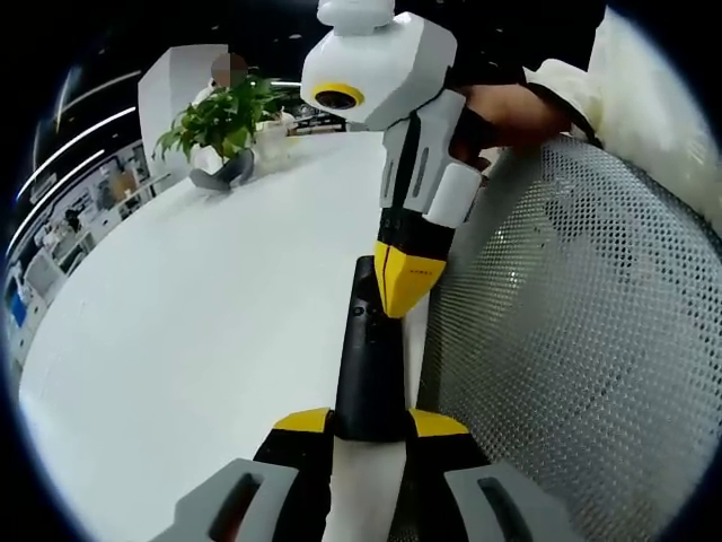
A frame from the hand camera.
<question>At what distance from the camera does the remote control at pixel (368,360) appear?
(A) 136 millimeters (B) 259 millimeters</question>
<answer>(A)</answer>
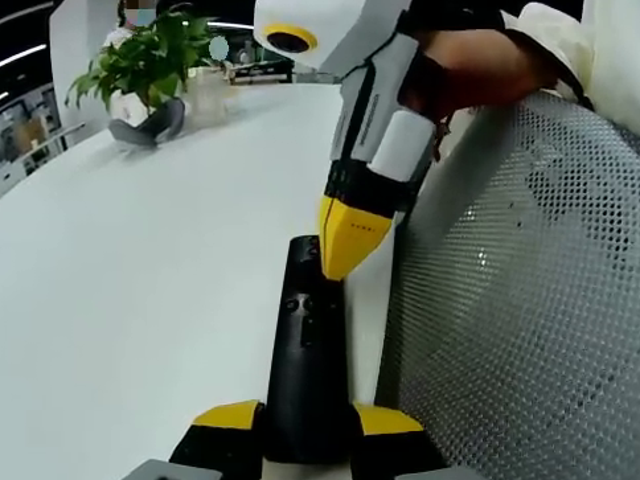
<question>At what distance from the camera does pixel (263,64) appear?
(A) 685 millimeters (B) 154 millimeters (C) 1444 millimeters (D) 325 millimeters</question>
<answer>(C)</answer>
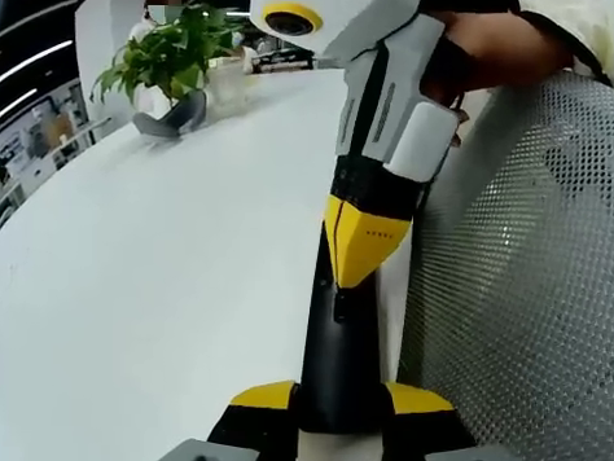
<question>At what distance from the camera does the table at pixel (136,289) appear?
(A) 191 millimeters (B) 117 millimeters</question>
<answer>(A)</answer>
